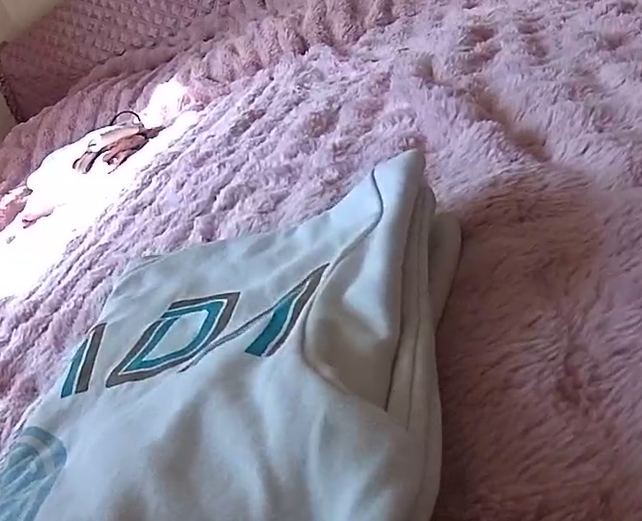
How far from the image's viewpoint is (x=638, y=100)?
1.274 ft

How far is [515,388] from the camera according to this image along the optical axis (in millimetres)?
220

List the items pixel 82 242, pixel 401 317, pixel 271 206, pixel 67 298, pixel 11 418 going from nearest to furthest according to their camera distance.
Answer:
pixel 401 317
pixel 11 418
pixel 271 206
pixel 67 298
pixel 82 242

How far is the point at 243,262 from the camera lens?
352 millimetres

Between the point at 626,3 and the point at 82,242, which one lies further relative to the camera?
the point at 82,242

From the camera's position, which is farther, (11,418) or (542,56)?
(542,56)

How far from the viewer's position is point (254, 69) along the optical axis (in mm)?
1475

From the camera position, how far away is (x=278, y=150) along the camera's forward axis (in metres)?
0.733

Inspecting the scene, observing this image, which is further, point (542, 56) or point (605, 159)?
point (542, 56)

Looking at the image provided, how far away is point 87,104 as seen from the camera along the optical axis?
175.5cm

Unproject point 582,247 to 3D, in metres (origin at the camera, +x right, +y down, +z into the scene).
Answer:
(0.114, -0.009, 0.276)

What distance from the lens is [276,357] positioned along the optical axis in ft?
0.715

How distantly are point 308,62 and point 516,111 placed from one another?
2.834ft

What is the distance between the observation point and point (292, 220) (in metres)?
0.475

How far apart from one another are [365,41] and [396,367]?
1.147 metres

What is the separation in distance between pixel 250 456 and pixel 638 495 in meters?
0.112

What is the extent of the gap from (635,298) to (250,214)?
0.373 metres

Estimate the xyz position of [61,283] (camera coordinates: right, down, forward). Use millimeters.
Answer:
(-287, 17, 698)

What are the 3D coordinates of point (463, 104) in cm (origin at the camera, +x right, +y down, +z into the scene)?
(10.9, -12.6, 50.7)

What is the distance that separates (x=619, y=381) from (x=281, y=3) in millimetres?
1640

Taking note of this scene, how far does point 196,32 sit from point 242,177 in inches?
52.16

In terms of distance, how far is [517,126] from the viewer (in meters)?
0.443

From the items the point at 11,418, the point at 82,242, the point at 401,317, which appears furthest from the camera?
the point at 82,242
